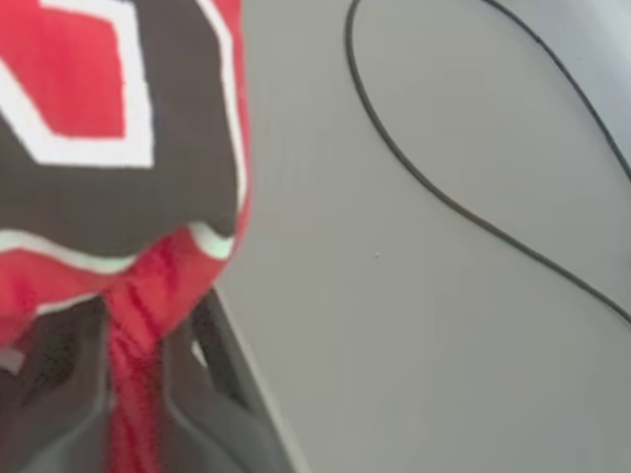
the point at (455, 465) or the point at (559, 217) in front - the point at (455, 465)
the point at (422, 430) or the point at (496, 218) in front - the point at (422, 430)
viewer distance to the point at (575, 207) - 73.8 centimetres
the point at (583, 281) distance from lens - 69.9 centimetres
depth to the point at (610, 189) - 77.5 centimetres
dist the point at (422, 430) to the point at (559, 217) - 24.5 centimetres
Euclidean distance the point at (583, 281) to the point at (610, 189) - 11.8 centimetres
